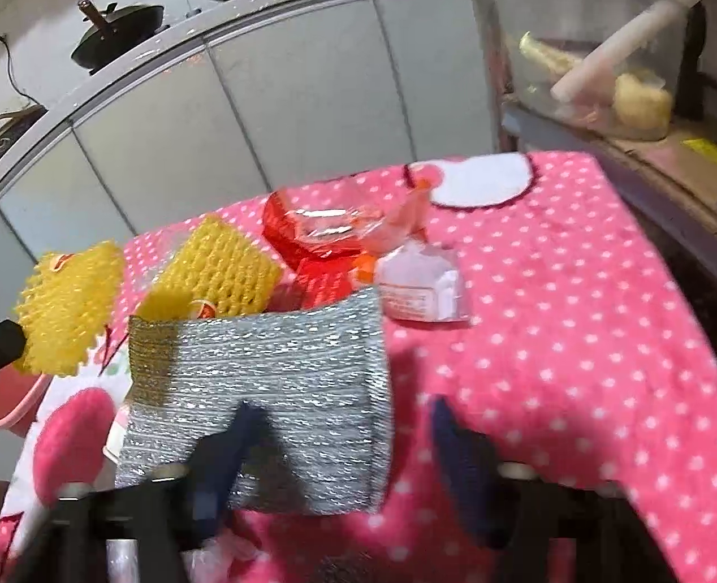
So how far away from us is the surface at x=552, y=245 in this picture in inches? 8.2
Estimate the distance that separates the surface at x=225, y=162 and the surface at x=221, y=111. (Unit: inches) 5.3
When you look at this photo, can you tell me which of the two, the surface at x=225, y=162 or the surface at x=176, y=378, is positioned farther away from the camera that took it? surface at x=225, y=162
